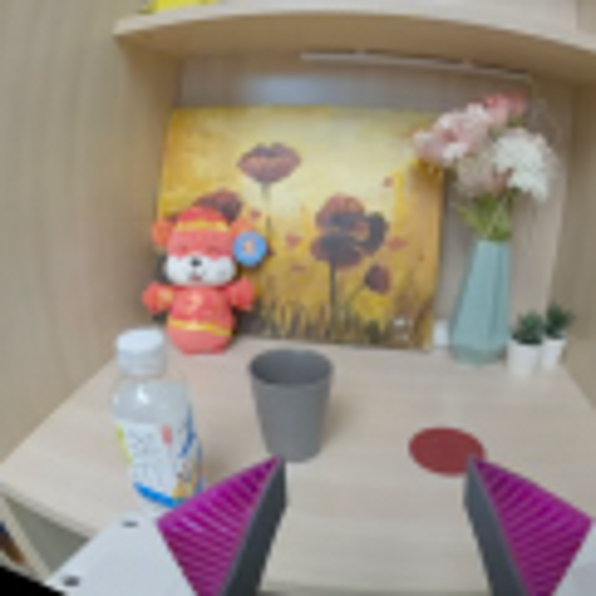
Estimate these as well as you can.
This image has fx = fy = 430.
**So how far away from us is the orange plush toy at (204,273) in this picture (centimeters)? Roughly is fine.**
Approximately 64 centimeters.

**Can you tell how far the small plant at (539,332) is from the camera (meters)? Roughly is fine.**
Approximately 0.59 meters.

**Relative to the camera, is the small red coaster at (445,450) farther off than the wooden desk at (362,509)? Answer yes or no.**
Yes.

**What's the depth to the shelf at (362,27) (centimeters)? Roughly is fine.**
Approximately 50 centimeters.

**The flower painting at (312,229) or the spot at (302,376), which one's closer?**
The spot at (302,376).

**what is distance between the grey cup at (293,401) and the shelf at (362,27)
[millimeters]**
Approximately 486 millimeters.

